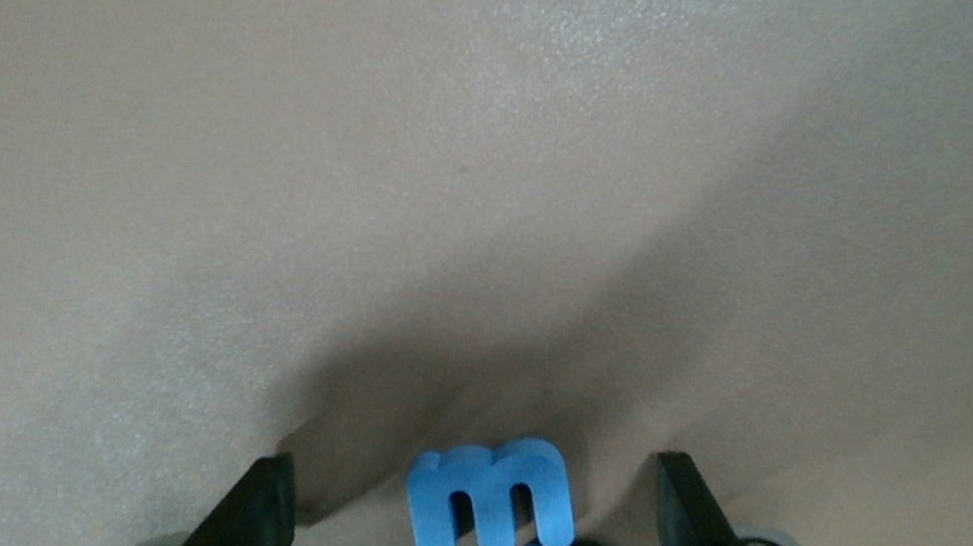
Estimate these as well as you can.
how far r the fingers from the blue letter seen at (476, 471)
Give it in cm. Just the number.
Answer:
2.3
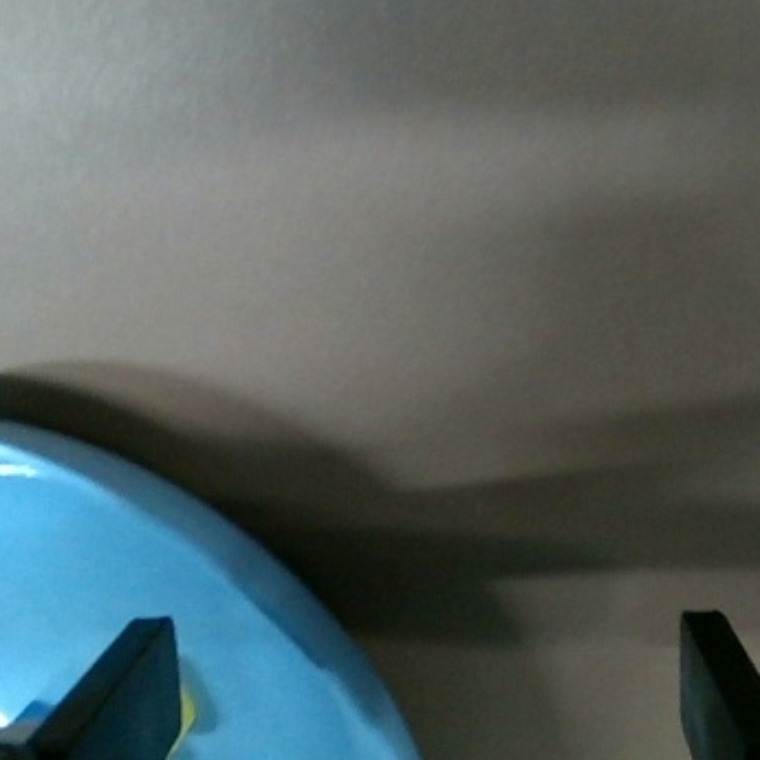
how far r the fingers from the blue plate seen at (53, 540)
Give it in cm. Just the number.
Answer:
9.3
